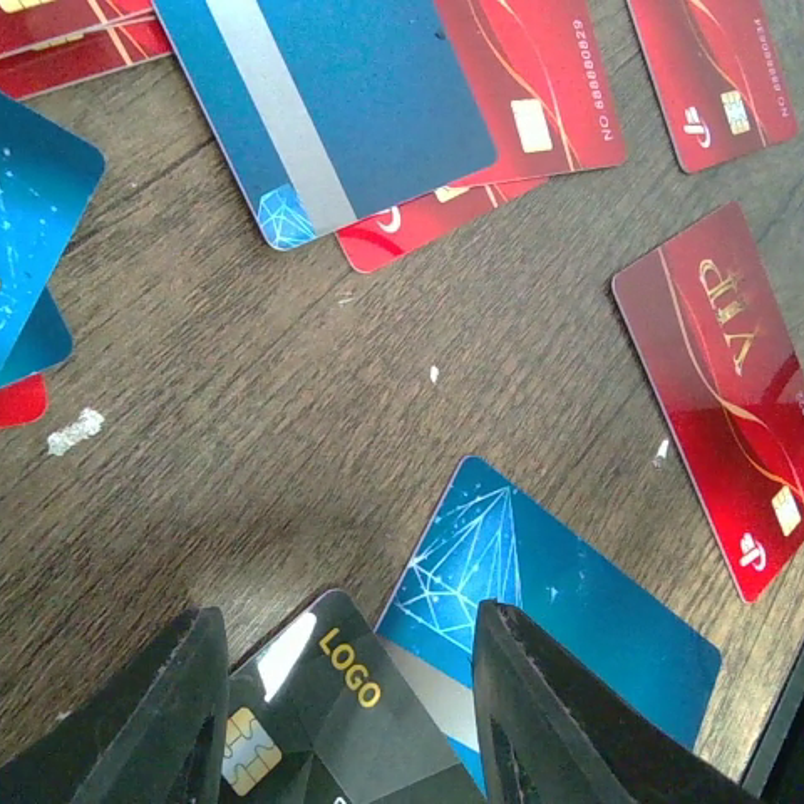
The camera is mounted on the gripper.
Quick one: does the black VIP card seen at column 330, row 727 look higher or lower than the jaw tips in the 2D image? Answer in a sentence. In the 2D image, the black VIP card seen at column 330, row 727 appears lower than the jaw tips.
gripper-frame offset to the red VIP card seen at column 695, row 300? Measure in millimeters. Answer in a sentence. The fingertips will meet the red VIP card seen at column 695, row 300 after a gripper-frame move of 82 millimeters right, 30 millimeters up and 79 millimeters forward.
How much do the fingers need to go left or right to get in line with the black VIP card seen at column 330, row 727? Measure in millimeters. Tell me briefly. About 3 millimeters left, I think.
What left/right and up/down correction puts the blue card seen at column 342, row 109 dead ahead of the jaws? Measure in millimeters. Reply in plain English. 1 millimeter left and 71 millimeters up in the end effector's frame.
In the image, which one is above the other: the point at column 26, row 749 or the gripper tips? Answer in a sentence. In the image, the gripper tips are above the point at column 26, row 749.
